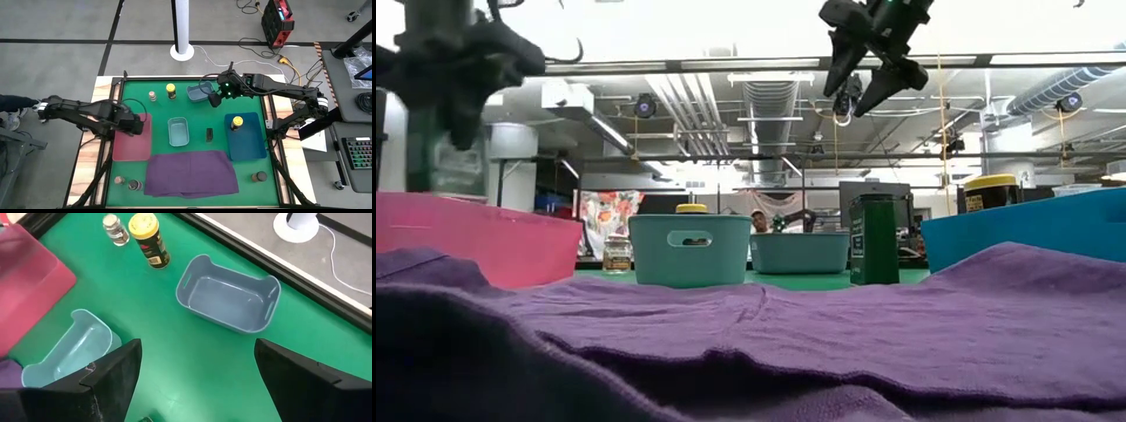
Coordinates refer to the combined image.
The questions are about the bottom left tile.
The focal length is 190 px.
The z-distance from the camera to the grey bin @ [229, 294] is 36.1 centimetres.
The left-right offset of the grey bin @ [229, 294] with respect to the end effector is 7.3 centimetres right.
